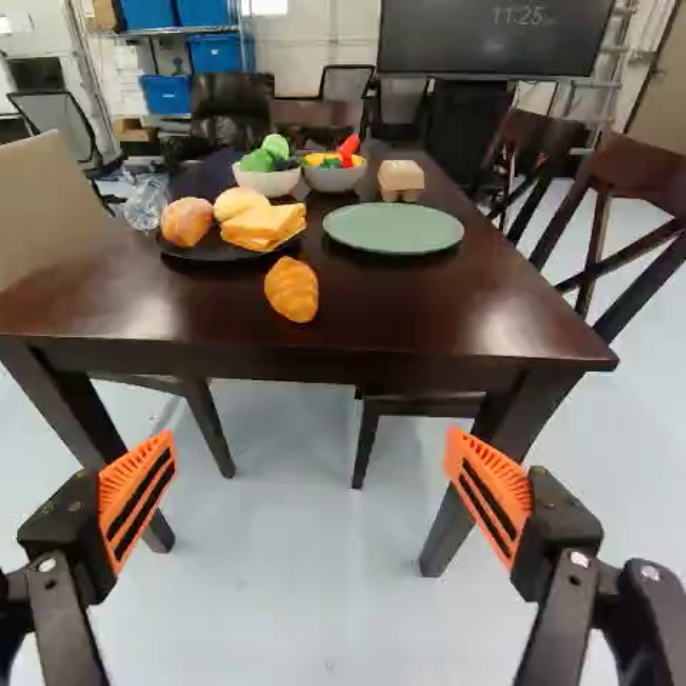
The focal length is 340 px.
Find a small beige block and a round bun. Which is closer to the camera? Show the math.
Small beige block: at (400, 177), depth ≈ 75.5 cm
Round bun: at (186, 220), depth ≈ 57.1 cm
Comparison: 57.1 < 75.5
Answer: round bun
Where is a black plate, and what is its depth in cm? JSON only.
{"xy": [207, 256], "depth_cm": 54.0}
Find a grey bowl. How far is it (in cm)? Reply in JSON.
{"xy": [333, 177], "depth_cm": 79.4}
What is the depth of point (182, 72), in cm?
333.5
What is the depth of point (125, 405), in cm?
126.1
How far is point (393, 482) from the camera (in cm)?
101.3
